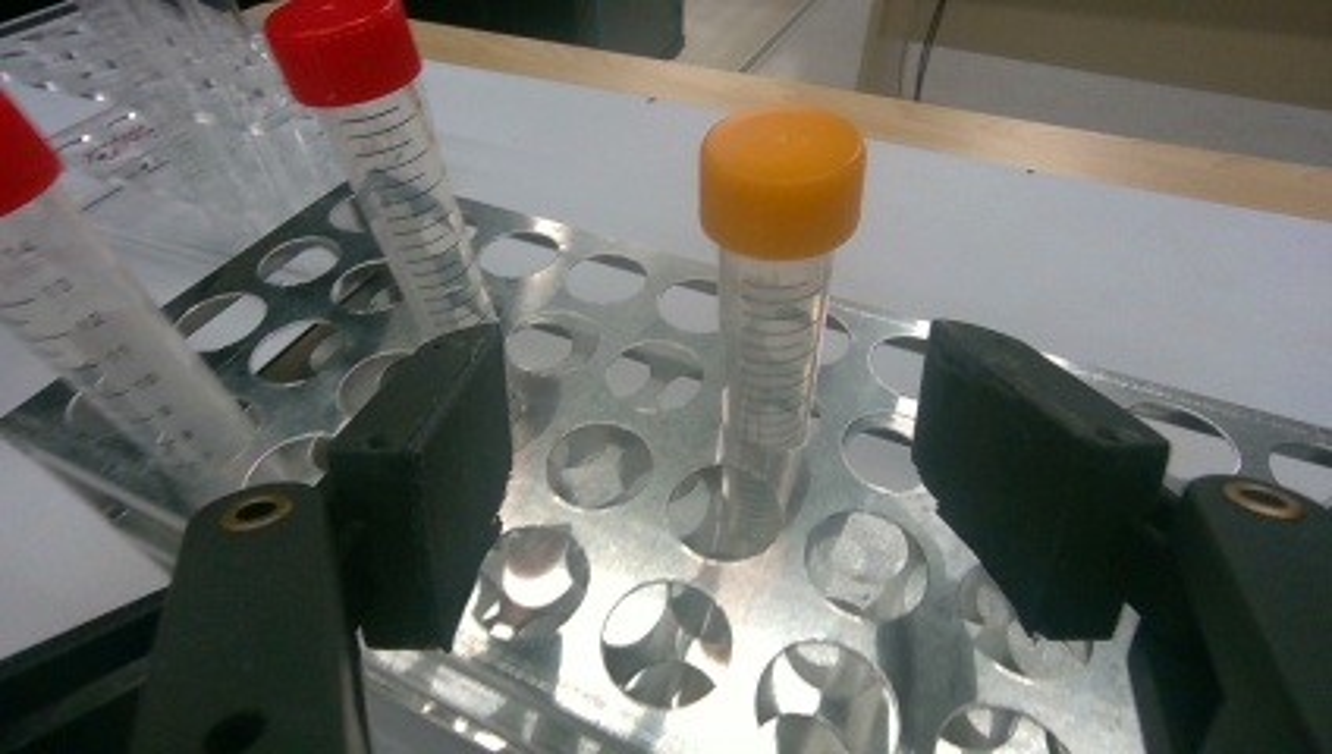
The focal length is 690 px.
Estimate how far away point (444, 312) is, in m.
0.138
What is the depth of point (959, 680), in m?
0.093
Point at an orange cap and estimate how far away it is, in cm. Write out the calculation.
Pixel: (783, 152)
Edges: (702, 183), (862, 183)
Size in pixels = 862 - 702 = 160 px
Real size ≈ 2.0 cm
Depth = focal length * real size / size in pixels = 690 * 2.0 / 160 = 8.6 cm
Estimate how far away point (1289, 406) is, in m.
0.224
